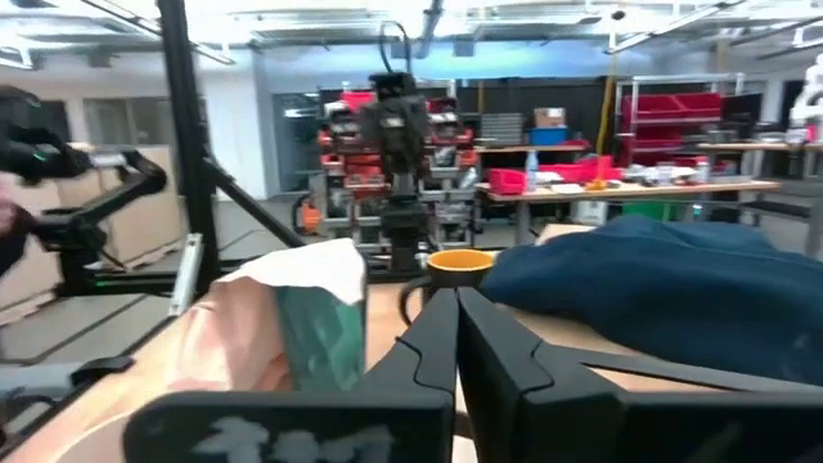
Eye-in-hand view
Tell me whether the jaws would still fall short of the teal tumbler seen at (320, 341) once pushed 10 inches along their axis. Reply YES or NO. NO
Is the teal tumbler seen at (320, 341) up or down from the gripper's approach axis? down
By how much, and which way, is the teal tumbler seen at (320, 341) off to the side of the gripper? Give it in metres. left 0.088
